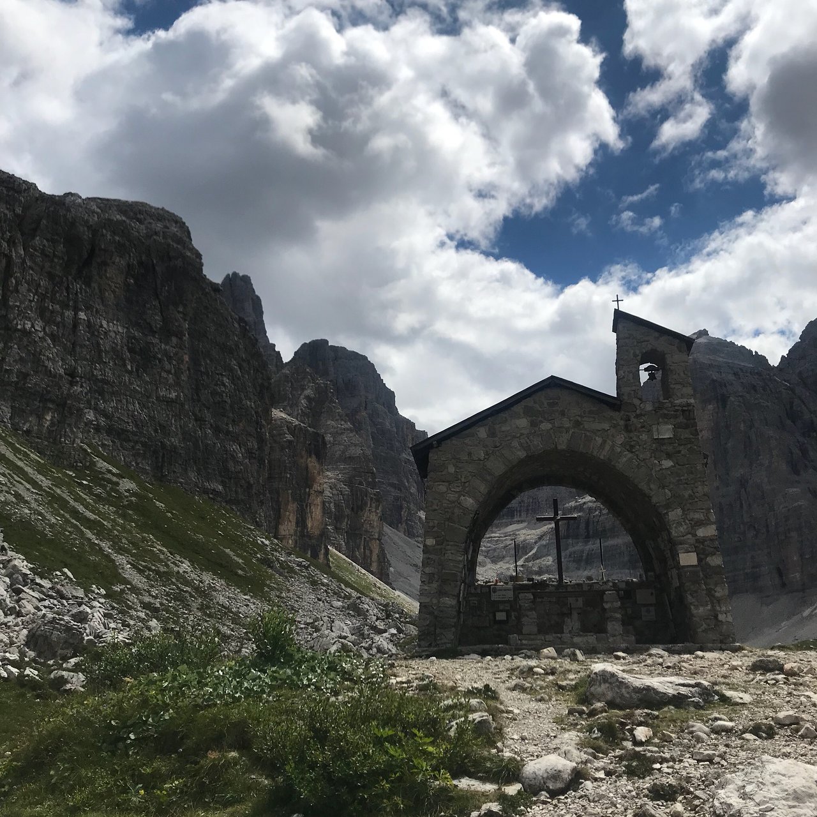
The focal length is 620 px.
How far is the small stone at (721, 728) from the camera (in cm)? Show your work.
Endpoints: (711, 727), (735, 728)
True span ≈ 28.7 cm
Apparent span = sqrt((735 - 711)^2 + (728 - 727)^2) = 24 px
Distance from the camera = focal length * true span / apparent span = 620 * 28.7 / 24 = 741.4 cm
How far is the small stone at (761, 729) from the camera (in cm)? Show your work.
Endpoints: (746, 730), (775, 730)
True span ≈ 34.7 cm
Apparent span = 775 - 746 = 29 px
Distance from the camera = focal length * true span / apparent span = 620 * 34.7 / 29 = 741.9 cm
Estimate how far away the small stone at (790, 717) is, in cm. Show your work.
Endpoints: (773, 720), (802, 718)
True span ≈ 35.6 cm
Apparent span = sqrt((802 - 773)^2 + (720 - 718)^2) = 29 px
Distance from the camera = focal length * true span / apparent span = 620 * 35.6 / 29 = 761.1 cm
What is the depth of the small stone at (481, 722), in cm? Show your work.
Endpoints: (469, 721), (493, 721)
True span ≈ 31.7 cm
Apparent span = 493 - 469 = 24 px
Distance from the camera = focal length * true span / apparent span = 620 * 31.7 / 24 = 818.9 cm
